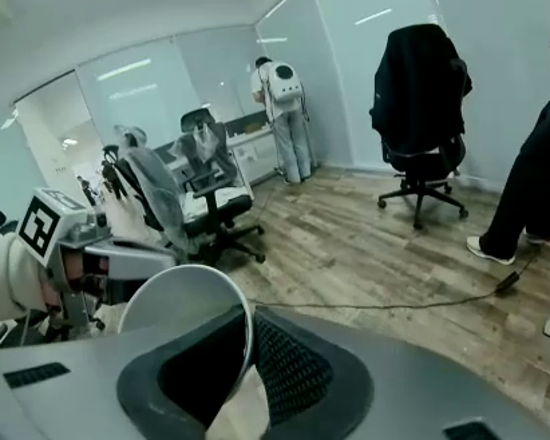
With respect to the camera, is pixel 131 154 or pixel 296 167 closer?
pixel 131 154

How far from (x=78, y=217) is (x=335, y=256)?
50.26 inches

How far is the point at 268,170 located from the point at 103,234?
9.521ft

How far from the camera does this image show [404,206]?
1.486 m

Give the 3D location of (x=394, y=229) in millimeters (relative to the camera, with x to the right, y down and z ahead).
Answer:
(828, 70, 1314)

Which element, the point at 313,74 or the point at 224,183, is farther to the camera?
the point at 313,74

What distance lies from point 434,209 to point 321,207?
92.6cm

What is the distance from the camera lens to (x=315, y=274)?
46.34 inches

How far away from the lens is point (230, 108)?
242.2 centimetres

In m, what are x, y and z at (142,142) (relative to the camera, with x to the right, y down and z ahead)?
(-0.802, -0.474, 1.015)

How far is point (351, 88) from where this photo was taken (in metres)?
1.852

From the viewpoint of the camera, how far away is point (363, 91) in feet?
5.810

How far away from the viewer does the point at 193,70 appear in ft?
6.517

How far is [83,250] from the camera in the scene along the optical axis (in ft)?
0.510

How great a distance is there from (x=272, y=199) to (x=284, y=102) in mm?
1071

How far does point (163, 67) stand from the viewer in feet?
5.885

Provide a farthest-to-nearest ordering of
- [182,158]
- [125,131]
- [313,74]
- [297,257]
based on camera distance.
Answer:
[313,74] > [182,158] > [297,257] > [125,131]

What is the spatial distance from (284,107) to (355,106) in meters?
0.778

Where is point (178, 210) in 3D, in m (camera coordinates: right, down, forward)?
(-0.575, -0.053, 1.113)

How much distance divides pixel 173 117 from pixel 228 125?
0.714m

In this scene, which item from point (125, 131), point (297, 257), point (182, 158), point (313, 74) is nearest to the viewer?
point (125, 131)

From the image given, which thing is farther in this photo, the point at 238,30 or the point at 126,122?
the point at 238,30

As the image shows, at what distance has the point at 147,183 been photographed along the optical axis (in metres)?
0.997
